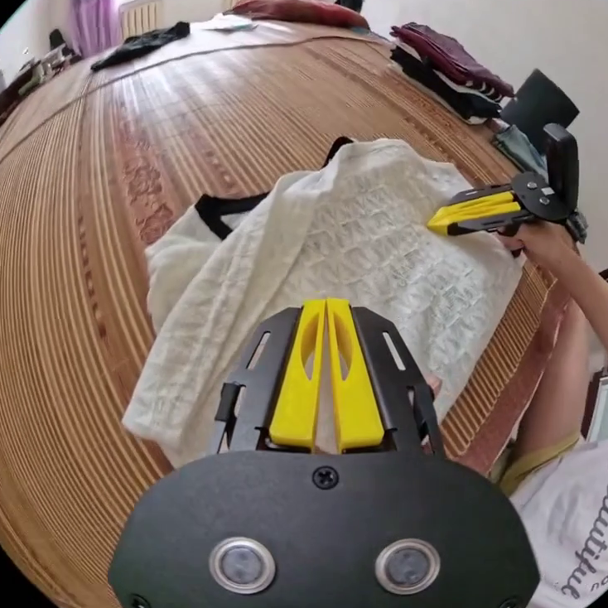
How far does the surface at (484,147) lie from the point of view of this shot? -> 55.4 centimetres
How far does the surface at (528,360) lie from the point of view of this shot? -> 34.5 centimetres
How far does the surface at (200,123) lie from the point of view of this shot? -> 41.2 centimetres
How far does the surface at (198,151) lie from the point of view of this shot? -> 38.3 centimetres
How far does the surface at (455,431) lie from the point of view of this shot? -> 28.3 centimetres
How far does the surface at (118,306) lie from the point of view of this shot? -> 27.6 centimetres
